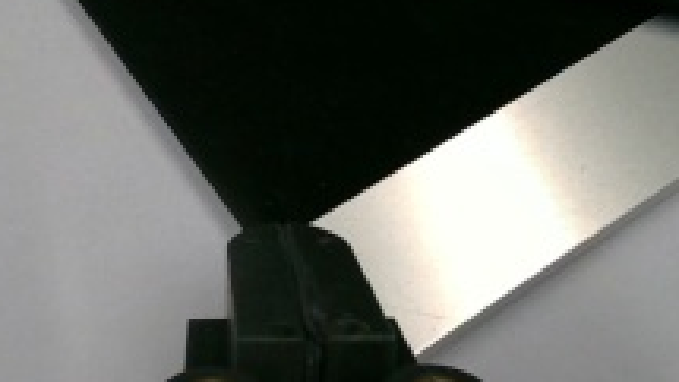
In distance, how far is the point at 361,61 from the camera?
15.8 cm

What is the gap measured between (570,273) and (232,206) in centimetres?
6.4

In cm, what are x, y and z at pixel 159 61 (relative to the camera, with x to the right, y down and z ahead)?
(-4.1, -2.9, 15.2)

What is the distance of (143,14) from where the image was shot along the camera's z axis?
15.8 cm

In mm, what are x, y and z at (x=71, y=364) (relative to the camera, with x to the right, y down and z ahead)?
(-47, 31, 114)

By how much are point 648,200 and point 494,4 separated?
0.057 metres

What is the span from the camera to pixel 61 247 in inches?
4.92

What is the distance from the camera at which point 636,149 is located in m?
0.151

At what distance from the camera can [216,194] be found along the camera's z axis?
5.07 inches

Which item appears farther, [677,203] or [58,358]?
[677,203]

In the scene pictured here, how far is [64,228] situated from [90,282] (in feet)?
0.041

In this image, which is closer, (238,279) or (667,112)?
(238,279)

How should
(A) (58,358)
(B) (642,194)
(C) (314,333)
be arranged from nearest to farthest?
1. (C) (314,333)
2. (A) (58,358)
3. (B) (642,194)

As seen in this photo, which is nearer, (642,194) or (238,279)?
(238,279)

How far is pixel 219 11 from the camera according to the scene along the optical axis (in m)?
0.161

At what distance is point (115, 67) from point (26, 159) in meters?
0.030

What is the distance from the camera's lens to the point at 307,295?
0.085 metres

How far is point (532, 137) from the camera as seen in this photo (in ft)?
0.496

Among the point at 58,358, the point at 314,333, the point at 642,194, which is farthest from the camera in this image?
the point at 642,194

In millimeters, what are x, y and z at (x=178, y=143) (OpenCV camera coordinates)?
(-34, -10, 143)

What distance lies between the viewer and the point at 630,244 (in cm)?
14.0

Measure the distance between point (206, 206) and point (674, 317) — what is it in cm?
8.5

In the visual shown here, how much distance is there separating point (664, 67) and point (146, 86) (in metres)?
0.112
